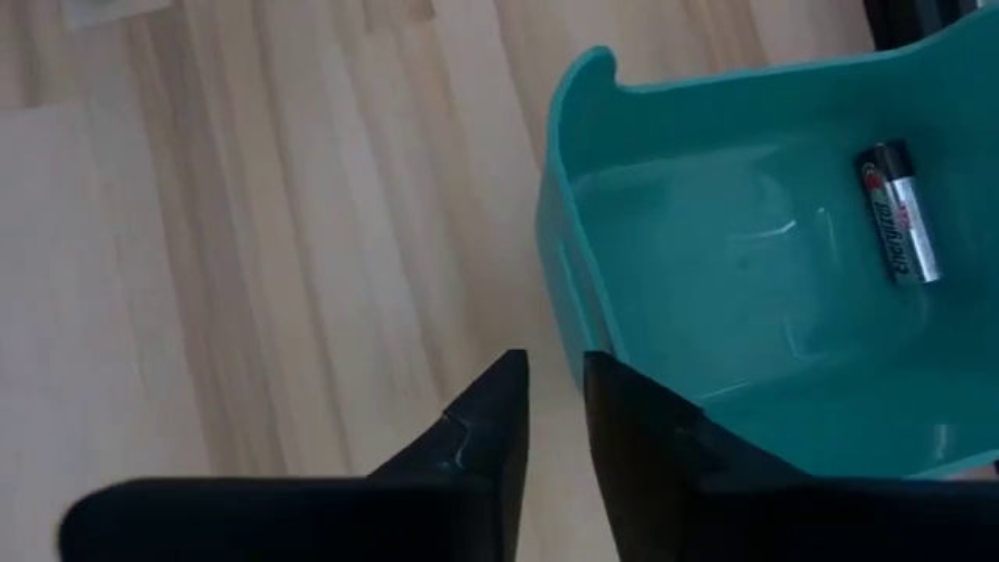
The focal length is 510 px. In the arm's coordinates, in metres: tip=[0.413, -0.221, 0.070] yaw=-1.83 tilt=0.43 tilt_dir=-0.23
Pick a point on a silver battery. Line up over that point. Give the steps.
Silver battery: pixel (885, 170)
Going straight down, the gripper lands at: (535, 352)
Offset right in the image: about 0.117 m
Offset up in the image: about 0.061 m
Image right, in the arm's axes = (cos(yaw), sin(yaw)) = (cos(-1.83), sin(-1.83)) = (-0.256, -0.967)
Image up, in the arm's axes = (-sin(yaw), cos(yaw)) = (0.967, -0.256)
Move = offset right * image right + offset up * image up = 0.117 * (-0.256, -0.967) + 0.061 * (0.967, -0.256) = (0.029, -0.129) m
Goal = tip + move = (0.413, -0.221) + (0.029, -0.129) = (0.442, -0.350) m
Length of the move = sqrt(0.029^2 + (-0.129)^2) = 0.132 m
Already lined up (within 0.02 m)? 0.132 >= 0.02, so no
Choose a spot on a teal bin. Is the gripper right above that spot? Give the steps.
Teal bin: pixel (715, 272)
Going straight down, the gripper lands at: (535, 352)
Offset right in the image: about 0.064 m
Offset up in the image: about 0.028 m
Image right, in the arm's axes = (cos(yaw), sin(yaw)) = (cos(-1.83), sin(-1.83)) = (-0.256, -0.967)
Image up, in the arm's axes = (-sin(yaw), cos(yaw)) = (0.967, -0.256)
Move = offset right * image right + offset up * image up = 0.064 * (-0.256, -0.967) + 0.028 * (0.967, -0.256) = (0.011, -0.069) m
Goal = tip + move = (0.413, -0.221) + (0.011, -0.069) = (0.424, -0.290) m
Length of the move = sqrt(0.011^2 + (-0.069)^2) = 0.070 m
Lined up (within 0.02 m)? 0.070 >= 0.02, so no
